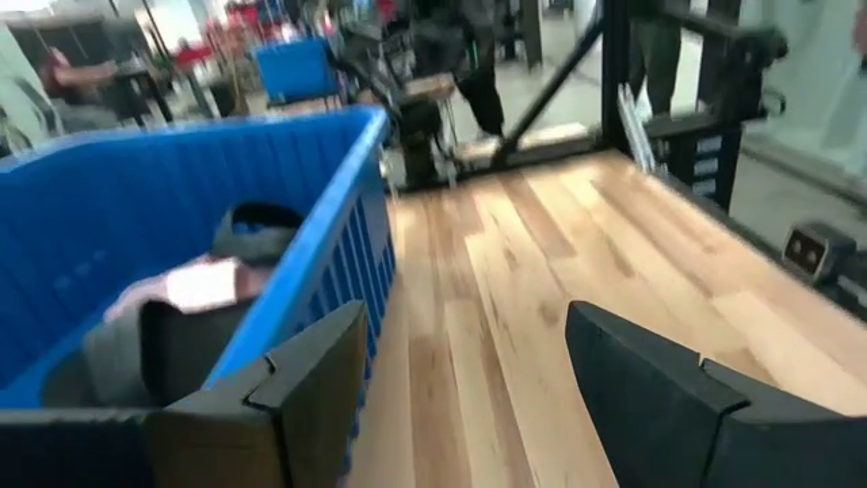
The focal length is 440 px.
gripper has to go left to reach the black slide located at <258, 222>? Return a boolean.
true
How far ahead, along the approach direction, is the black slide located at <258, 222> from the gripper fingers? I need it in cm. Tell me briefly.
38.0 cm or so.
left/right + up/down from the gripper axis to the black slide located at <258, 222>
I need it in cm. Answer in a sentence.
It's 21.5 cm to the left and 8.8 cm down.
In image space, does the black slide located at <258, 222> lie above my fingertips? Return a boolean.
True.
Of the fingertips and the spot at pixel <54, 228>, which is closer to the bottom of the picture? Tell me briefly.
The fingertips are nearer the bottom of the picture than the spot at pixel <54, 228>.
